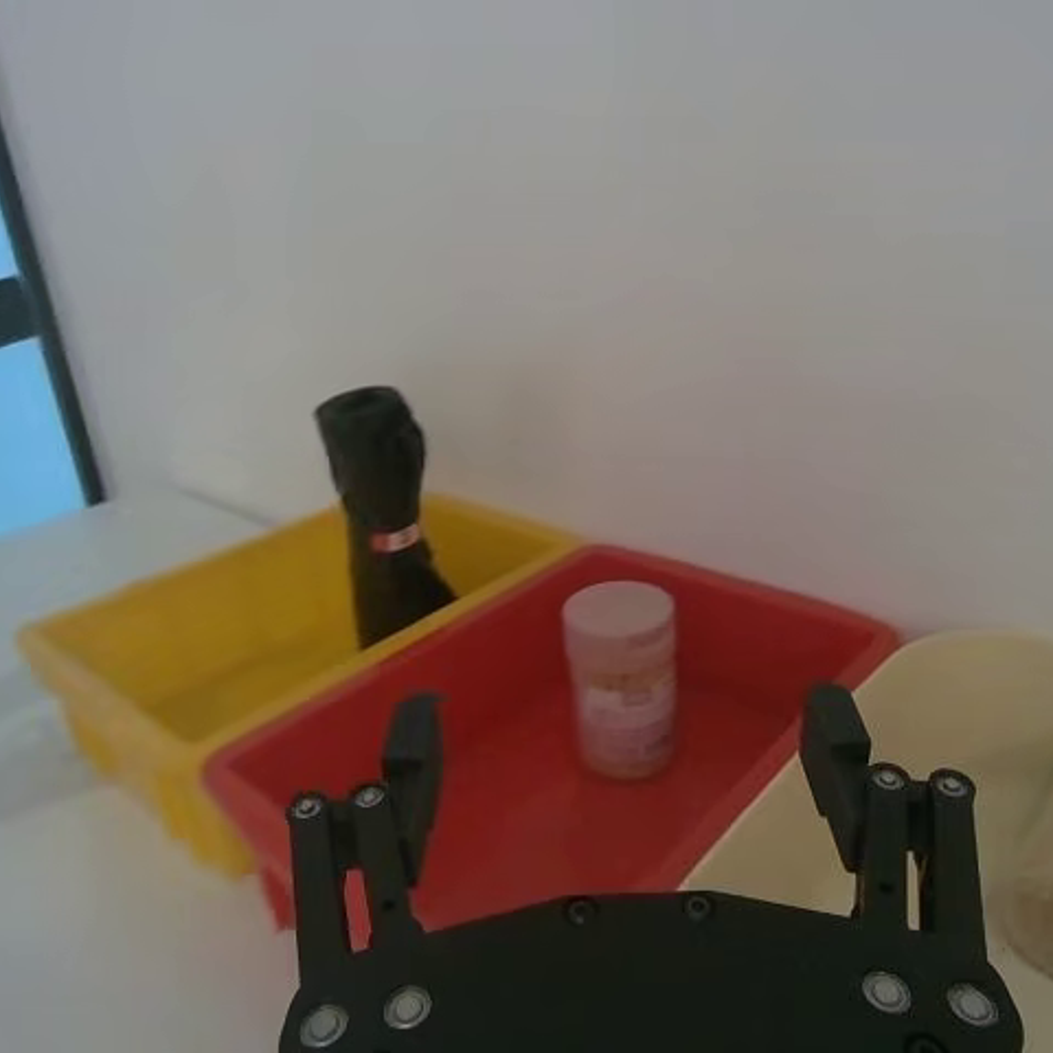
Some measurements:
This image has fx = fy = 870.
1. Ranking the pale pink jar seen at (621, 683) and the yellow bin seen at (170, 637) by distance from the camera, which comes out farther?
the yellow bin
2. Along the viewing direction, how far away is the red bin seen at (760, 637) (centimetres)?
about 41.5 cm
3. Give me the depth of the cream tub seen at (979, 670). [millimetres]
about 357 mm
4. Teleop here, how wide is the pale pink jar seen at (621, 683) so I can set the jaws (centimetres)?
about 4.6 cm
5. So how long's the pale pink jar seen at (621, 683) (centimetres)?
about 9.0 cm
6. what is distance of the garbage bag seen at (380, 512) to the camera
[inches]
about 17.2 in
